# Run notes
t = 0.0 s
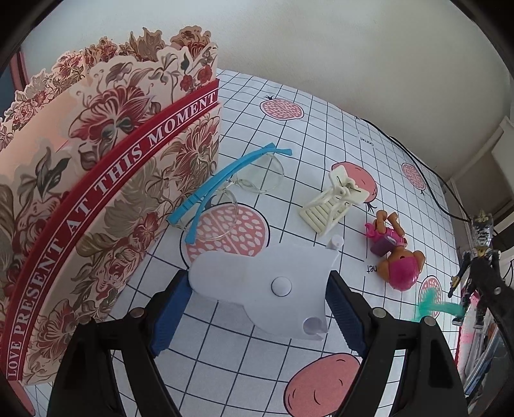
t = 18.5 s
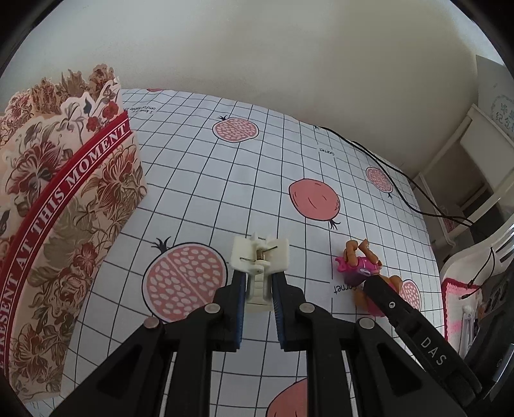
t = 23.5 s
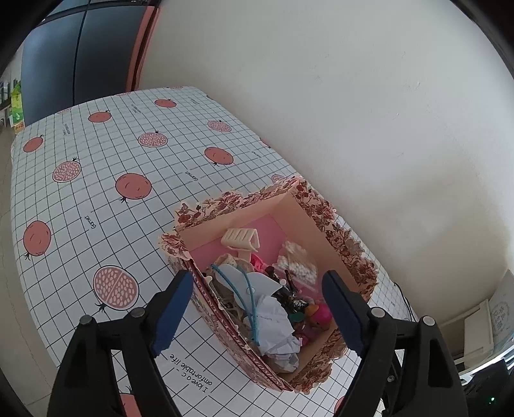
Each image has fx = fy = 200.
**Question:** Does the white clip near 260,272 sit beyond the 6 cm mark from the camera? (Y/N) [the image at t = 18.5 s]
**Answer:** Y

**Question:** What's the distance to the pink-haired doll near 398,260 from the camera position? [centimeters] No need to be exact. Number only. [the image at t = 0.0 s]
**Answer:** 16

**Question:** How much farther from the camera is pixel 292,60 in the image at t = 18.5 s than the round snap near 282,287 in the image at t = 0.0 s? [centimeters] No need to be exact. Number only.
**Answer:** 18

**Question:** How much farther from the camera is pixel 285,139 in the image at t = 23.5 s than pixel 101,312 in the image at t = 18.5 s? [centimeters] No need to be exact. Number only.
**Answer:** 48

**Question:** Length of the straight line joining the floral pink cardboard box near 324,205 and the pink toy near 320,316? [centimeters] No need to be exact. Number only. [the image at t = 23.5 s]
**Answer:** 18

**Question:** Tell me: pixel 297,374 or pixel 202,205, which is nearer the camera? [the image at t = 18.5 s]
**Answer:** pixel 297,374

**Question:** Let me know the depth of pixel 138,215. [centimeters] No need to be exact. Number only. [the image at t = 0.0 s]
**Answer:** 11

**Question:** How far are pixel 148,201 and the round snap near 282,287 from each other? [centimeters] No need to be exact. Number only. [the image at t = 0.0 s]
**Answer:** 10

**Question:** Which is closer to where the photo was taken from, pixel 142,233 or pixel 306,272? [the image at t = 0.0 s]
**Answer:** pixel 306,272

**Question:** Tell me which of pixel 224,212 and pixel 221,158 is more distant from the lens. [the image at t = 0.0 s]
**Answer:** pixel 221,158

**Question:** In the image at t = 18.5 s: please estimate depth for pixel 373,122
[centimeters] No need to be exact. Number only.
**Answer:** 34

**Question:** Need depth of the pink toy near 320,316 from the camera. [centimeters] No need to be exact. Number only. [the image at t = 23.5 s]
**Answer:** 27

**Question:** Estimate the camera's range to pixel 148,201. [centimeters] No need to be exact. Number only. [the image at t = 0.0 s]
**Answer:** 11

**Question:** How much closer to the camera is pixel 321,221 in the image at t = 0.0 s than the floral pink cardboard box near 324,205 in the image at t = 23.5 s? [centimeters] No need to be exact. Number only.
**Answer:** 14

